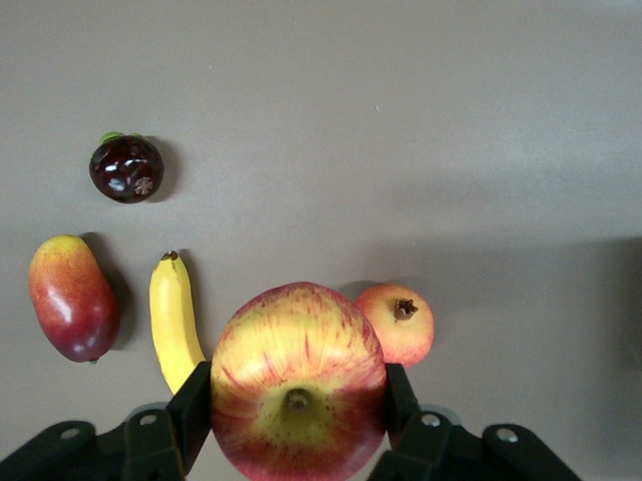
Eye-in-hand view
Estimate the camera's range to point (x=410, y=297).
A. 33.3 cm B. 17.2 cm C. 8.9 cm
A
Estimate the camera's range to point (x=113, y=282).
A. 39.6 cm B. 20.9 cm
A
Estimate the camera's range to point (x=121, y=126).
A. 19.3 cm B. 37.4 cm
B
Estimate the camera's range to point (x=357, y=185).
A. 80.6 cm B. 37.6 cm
B
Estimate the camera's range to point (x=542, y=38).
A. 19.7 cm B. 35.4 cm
B
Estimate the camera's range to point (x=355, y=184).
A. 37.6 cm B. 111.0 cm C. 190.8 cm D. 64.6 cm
A
